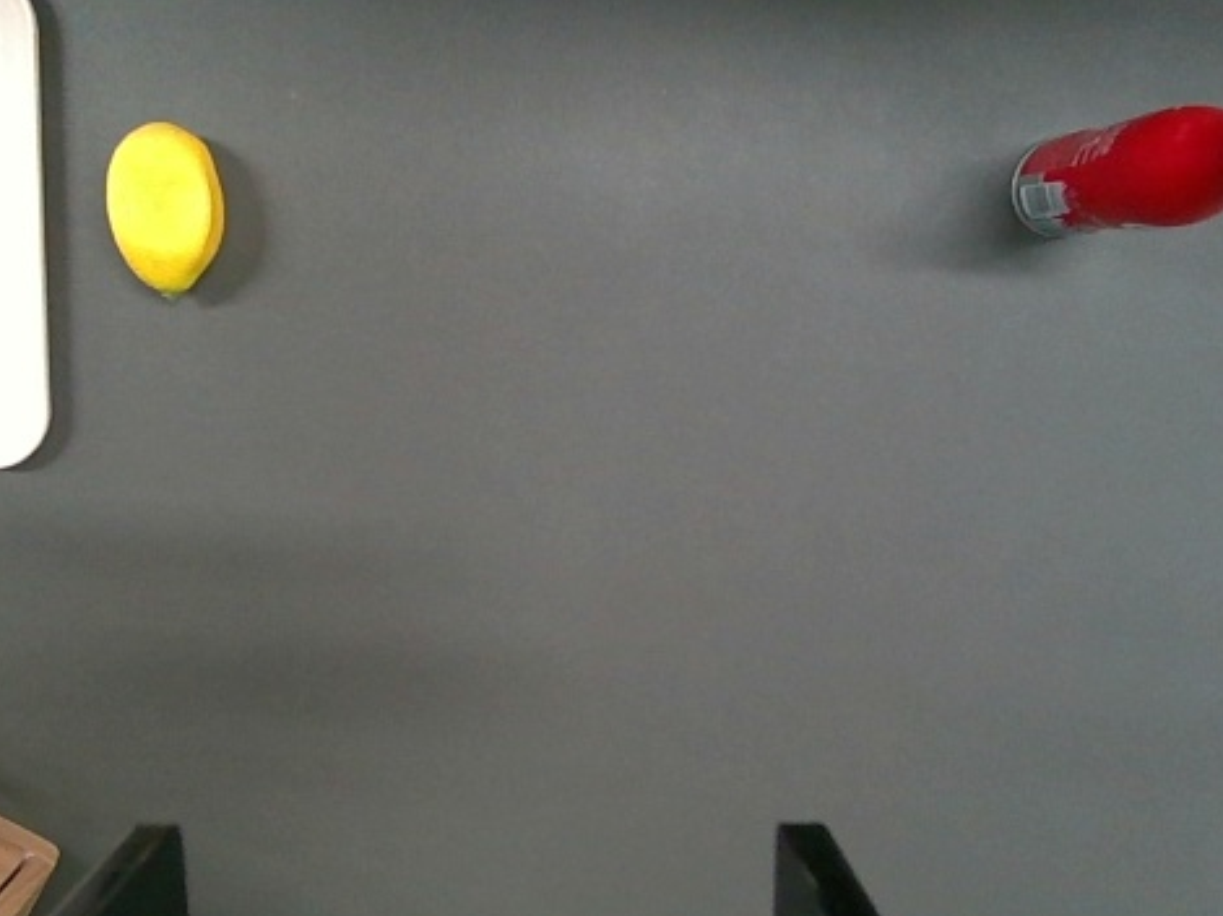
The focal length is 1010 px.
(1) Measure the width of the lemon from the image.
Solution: 2.2 in
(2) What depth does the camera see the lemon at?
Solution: 20.1 in
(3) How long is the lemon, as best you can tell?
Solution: 3.4 in
